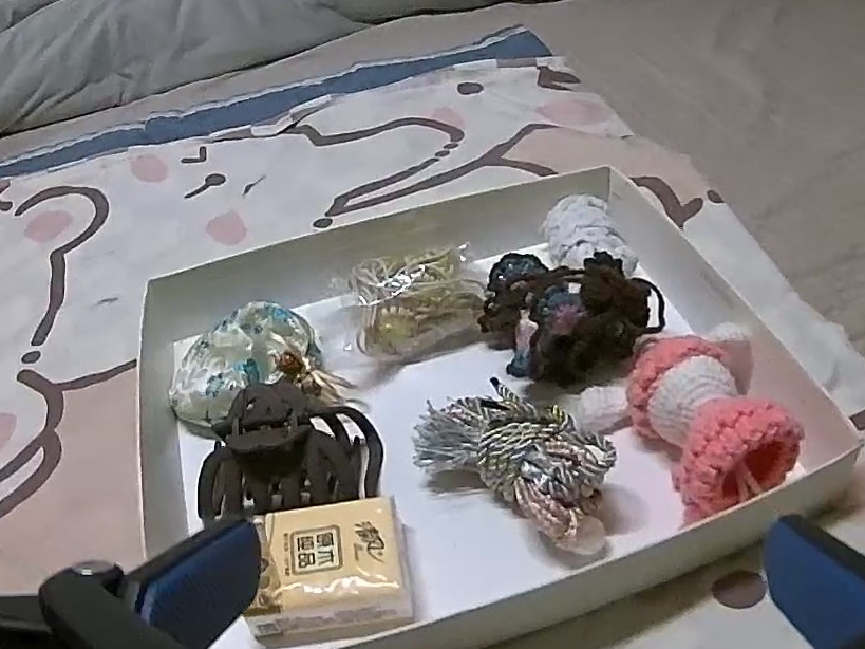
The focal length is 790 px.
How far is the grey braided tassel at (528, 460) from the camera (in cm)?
37.0
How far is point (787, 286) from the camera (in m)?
0.482
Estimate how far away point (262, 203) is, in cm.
58.4
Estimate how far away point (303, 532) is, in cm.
33.6
